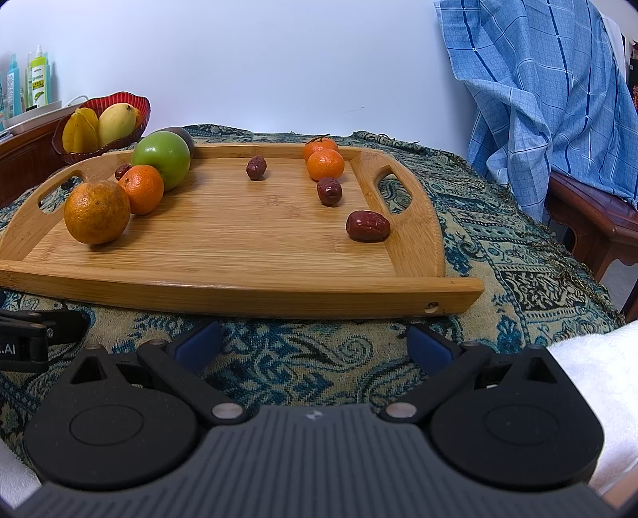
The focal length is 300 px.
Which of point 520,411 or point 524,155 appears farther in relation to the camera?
point 524,155

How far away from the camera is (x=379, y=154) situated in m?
0.300

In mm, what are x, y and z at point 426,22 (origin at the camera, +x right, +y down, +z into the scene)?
(260, -549, 509)

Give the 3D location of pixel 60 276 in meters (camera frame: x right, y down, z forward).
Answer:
(-0.152, 0.013, 0.128)

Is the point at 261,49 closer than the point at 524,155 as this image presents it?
No

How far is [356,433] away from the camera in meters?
0.050

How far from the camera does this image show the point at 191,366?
9.2 cm

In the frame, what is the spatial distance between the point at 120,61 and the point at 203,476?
34.13 inches

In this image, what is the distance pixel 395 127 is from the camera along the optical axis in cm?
66.2

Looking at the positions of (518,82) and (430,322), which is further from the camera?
(518,82)

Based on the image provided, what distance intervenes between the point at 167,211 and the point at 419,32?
68.0 centimetres

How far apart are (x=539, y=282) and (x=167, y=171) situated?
33.4 centimetres

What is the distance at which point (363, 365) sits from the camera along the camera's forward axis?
13.9cm

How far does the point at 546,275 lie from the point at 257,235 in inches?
9.95

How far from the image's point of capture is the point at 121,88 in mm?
558

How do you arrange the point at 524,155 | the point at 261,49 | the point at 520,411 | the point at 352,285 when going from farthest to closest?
the point at 261,49 > the point at 524,155 > the point at 352,285 > the point at 520,411

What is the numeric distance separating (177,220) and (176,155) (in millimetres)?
63

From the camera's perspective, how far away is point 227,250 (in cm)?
18.9

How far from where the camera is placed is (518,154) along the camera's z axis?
17.04 inches

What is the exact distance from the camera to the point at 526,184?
1.474ft

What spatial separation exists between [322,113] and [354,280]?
60.3 cm

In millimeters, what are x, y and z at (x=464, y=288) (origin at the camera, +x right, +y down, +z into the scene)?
(80, 18, 146)

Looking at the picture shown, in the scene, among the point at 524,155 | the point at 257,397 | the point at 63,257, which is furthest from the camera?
the point at 524,155
